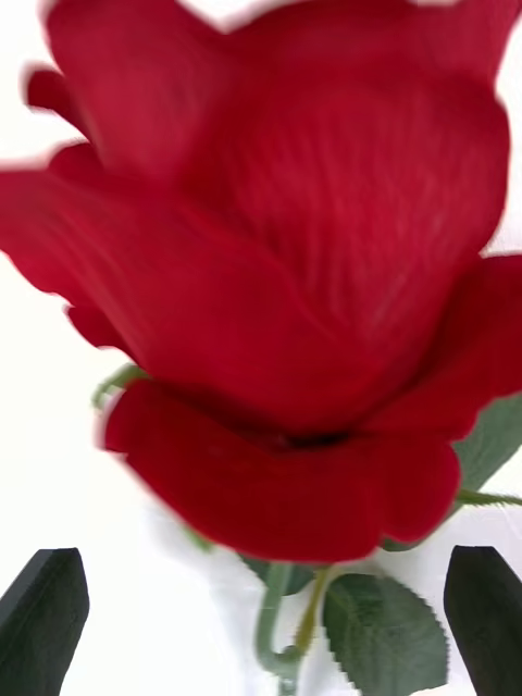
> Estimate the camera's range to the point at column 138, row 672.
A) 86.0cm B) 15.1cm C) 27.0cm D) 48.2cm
B
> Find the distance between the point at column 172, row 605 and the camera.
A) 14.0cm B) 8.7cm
A
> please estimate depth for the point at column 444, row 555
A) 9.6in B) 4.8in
B
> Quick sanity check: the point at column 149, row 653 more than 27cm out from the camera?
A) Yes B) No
B
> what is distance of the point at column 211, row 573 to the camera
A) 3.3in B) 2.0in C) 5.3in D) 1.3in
C
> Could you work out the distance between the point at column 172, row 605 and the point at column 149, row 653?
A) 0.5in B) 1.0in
B
